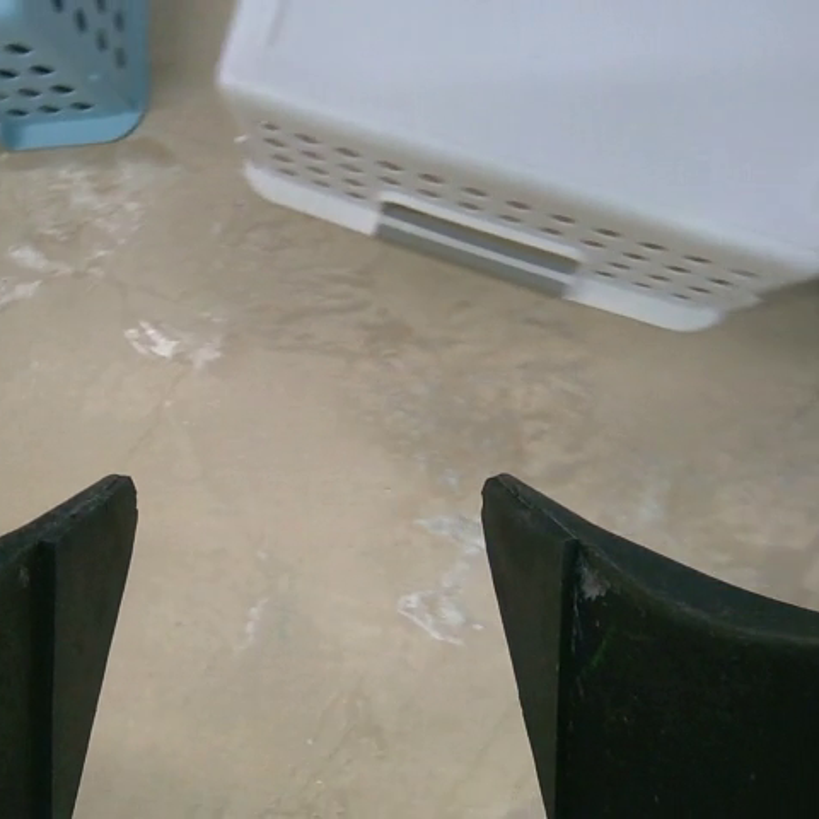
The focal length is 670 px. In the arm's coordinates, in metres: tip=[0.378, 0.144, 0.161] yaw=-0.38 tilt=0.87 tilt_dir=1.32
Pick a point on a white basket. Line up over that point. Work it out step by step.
White basket: pixel (540, 152)
Spot straight below the gripper: (363, 444)
Offset right in the picture ≈ 0.059 m
Offset up in the picture ≈ 0.092 m
Picture right, in the arm's axes = (cos(yaw), sin(yaw)) = (cos(-0.38), sin(-0.38)) = (0.929, -0.371)
Picture up, in the arm's axes = (-sin(yaw), cos(yaw)) = (0.371, 0.929)
Move = offset right · picture right + offset up · picture up = 0.059 · (0.929, -0.371) + 0.092 · (0.371, 0.929) = (0.089, 0.064) m
New position = tip + move = (0.378, 0.144) + (0.089, 0.064) = (0.467, 0.208) m
Length of the move = √(0.089² + 0.064²) = 0.110 m
Lined up before the move (within 0.02 m)? 0.110 ≥ 0.02, so no
